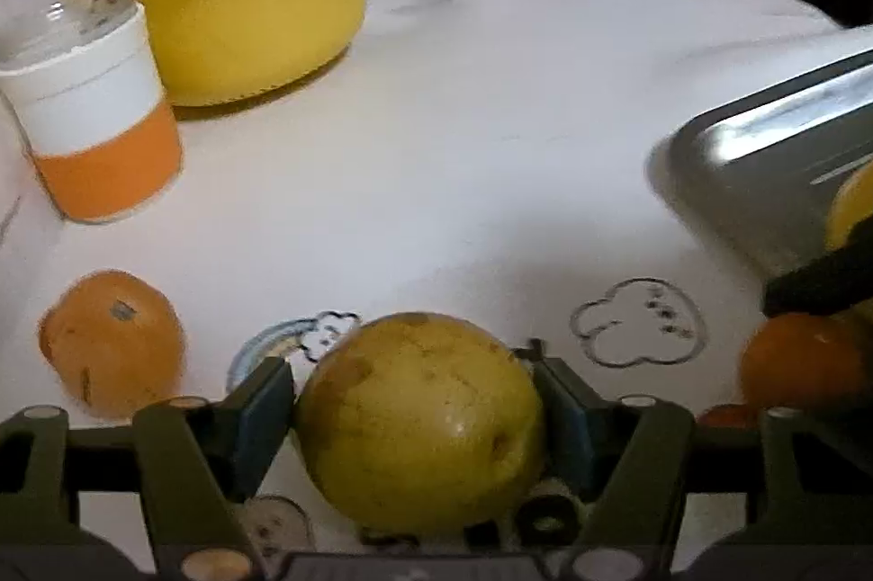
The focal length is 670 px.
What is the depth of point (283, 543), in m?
0.157
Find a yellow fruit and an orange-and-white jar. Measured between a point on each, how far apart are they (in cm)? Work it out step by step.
Yellow fruit: pixel (418, 418), depth ≈ 12.5 cm
Orange-and-white jar: pixel (78, 76), depth ≈ 27.4 cm
Gap in the image plane ≈ 18.3 cm
Depth gap = 27.4 − 12.5 = 14.9 cm
Total distance = √(gap in the image plane² + depth gap²) = √(18.3² + 14.9²) = 23.6 cm
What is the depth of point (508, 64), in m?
0.384
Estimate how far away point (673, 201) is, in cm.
24.7
